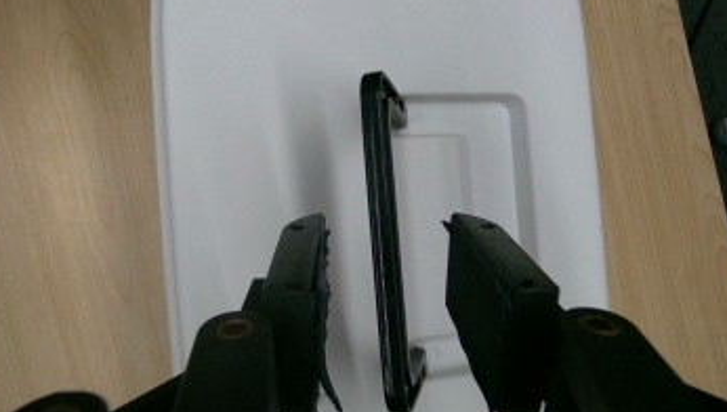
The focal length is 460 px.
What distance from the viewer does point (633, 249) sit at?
0.375m

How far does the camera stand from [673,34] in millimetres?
395

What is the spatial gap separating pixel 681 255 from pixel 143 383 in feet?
1.398

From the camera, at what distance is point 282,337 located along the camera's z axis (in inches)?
2.92

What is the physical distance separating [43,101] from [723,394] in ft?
1.857

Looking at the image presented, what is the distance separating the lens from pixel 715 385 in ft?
1.276

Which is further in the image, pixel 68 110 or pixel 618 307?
pixel 618 307

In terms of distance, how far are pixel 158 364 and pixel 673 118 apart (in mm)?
443

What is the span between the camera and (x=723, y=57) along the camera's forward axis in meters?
1.232

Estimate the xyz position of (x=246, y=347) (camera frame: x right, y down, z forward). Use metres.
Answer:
(-0.017, 0.020, 0.063)

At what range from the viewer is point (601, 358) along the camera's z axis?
0.063 metres

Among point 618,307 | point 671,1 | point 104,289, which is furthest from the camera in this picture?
point 671,1

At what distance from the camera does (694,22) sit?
1215 mm

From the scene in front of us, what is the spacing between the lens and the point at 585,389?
0.197ft

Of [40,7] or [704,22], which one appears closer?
[40,7]

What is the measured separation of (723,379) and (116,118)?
51.8 cm

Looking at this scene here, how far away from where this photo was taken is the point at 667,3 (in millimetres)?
395

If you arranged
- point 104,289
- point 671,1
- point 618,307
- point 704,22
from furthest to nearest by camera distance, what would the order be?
1. point 704,22
2. point 671,1
3. point 618,307
4. point 104,289

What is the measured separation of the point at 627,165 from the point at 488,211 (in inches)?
9.93

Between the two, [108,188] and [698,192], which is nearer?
[108,188]

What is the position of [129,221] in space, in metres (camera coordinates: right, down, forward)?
(-0.150, 0.010, 0.286)

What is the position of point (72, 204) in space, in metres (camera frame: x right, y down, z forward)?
(-0.183, -0.001, 0.279)

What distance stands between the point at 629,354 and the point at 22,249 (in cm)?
32.2
